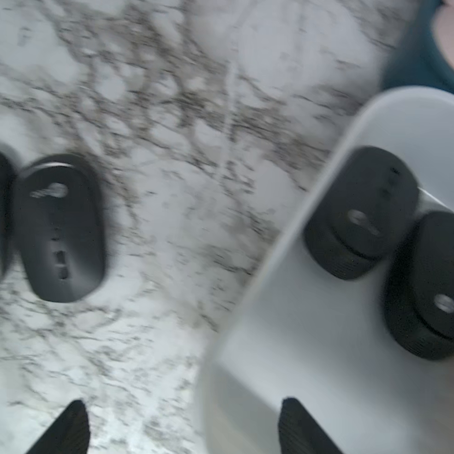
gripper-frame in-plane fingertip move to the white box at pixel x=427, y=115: 14.8 centimeters to the right; 6.9 centimeters up.
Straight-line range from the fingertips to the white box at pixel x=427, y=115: 21.9 centimeters.
